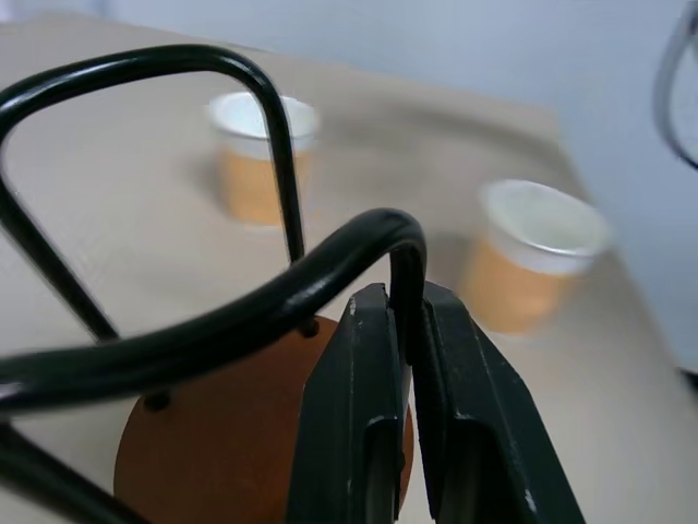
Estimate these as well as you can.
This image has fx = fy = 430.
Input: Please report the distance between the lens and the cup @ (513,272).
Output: 24.3 cm
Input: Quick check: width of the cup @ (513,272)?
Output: 6.1 cm
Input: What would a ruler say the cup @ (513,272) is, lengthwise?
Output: 9.4 cm
